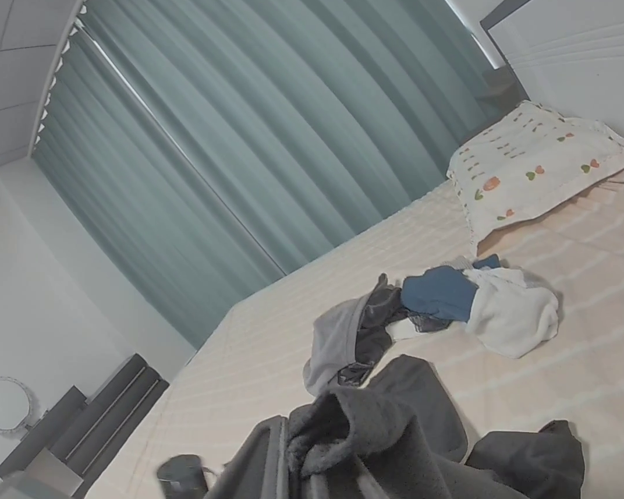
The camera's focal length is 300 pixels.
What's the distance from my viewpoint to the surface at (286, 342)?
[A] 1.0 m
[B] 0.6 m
A
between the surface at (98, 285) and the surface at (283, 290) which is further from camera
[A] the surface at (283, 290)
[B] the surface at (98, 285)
B
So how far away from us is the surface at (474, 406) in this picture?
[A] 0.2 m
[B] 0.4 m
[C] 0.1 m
B
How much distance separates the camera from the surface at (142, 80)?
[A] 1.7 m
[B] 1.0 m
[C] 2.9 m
A
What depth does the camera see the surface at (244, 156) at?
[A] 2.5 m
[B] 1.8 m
B
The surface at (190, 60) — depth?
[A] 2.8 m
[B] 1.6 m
B
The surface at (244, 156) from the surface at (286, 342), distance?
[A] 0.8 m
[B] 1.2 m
B
